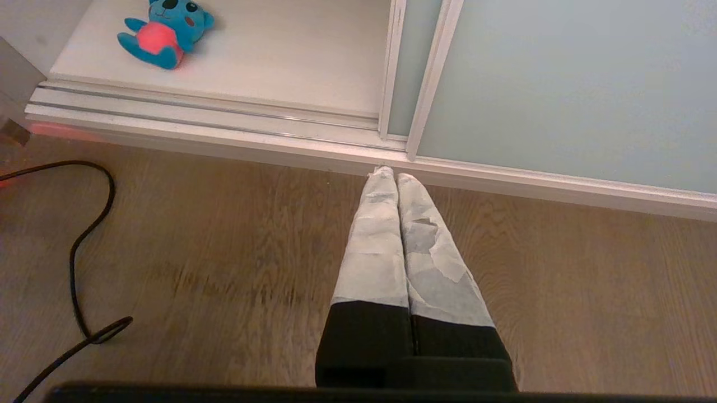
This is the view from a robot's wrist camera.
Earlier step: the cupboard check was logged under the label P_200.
Input: Please give distance of the wood floor near (224, 251) from the surface at (613, 232). In inches, please.
Output: 32.8 inches
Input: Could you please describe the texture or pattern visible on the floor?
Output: A wood grain pattern.
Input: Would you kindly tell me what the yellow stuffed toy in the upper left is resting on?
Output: The toy is blue, not yellow; it rests on a white surface.
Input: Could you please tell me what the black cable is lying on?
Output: The black cable is lying on the wooden floor.
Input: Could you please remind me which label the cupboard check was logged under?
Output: P_200
Input: For this image, determine the depth of the wood floor near (224, 251). In inches, please.
Output: 28.3 inches
Input: Checking: how far is the surface at (561, 191) from my camera right now, in inches?
Output: 30.3 inches
Input: How far does the surface at (178, 246) lie from the point of view of this shot, in inches?
Output: 28.3 inches
